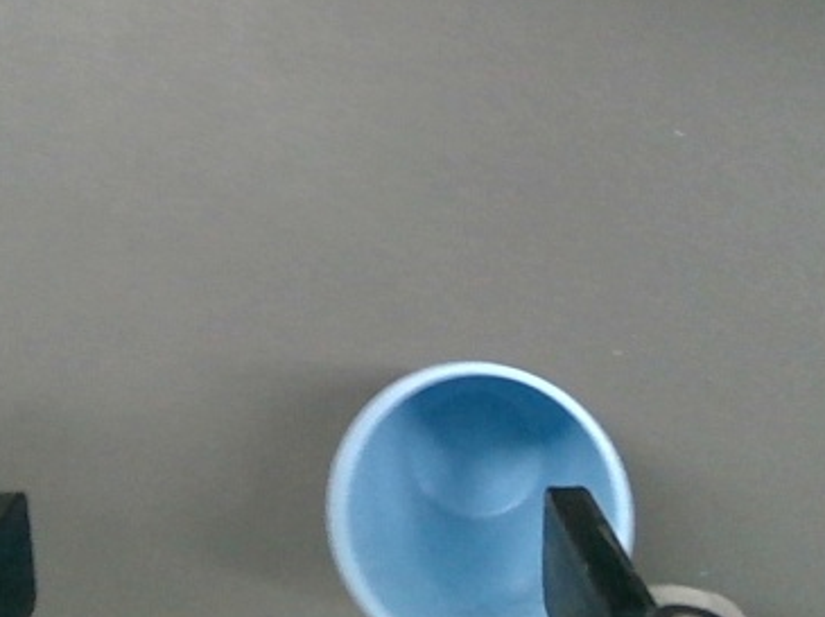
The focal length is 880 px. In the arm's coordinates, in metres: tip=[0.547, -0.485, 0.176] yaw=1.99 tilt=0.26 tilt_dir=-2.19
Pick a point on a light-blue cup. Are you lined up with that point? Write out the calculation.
Light-blue cup: at (446, 464)
Spot straight below the gripper: (379, 442)
Offset right in the picture: about 0.024 m
Offset up in the picture: about -0.011 m
Picture right, in the arm's axes = (cos(yaw), sin(yaw)) = (cos(1.99), sin(1.99)) = (-0.407, 0.913)
Picture up, in the arm's axes = (-sin(yaw), cos(yaw)) = (-0.913, -0.407)
Move = offset right * picture right + offset up * picture up = 0.024 * (-0.407, 0.913) + (-0.011) * (-0.913, -0.407) = (0.000, 0.026) m
New position = tip + move = (0.547, -0.485) + (0.000, 0.026) = (0.547, -0.459) m
Distance to move = sqrt(0.000^2 + 0.026^2) = 0.026 m
Lined up (within 0.02 m)? 0.026 >= 0.02, so no
